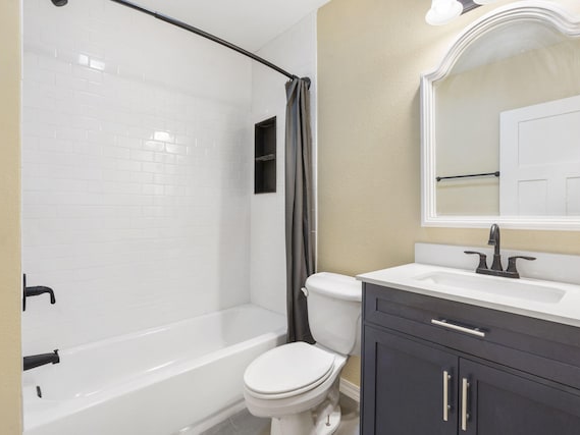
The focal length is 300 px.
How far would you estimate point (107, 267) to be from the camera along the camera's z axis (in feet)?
6.51

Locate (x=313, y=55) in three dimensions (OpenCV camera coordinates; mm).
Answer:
(165, -1128, 2117)

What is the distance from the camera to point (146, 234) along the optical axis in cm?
213

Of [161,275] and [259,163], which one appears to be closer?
[161,275]

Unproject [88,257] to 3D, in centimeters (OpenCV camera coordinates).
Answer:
(-124, 24, 192)

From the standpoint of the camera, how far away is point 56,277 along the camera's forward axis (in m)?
1.81

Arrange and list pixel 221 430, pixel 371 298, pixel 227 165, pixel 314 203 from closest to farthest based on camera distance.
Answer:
pixel 371 298 < pixel 221 430 < pixel 314 203 < pixel 227 165

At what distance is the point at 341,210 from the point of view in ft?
6.43

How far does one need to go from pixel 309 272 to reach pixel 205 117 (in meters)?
1.43

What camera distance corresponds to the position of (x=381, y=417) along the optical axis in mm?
1179

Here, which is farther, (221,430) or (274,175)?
(274,175)

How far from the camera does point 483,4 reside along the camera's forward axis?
1317 millimetres

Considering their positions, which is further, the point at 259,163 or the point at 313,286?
the point at 259,163

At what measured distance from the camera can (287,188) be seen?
79.9 inches

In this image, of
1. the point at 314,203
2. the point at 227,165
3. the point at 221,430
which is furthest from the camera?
the point at 227,165

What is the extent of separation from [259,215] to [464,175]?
159cm

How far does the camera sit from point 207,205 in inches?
95.0

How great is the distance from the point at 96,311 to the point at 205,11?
2082 millimetres

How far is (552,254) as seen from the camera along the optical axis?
116cm

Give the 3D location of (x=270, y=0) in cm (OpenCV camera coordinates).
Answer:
(-12, -140, 197)

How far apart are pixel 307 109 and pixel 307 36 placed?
0.55 m

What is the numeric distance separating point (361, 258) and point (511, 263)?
794mm

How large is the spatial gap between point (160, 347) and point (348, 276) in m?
1.39
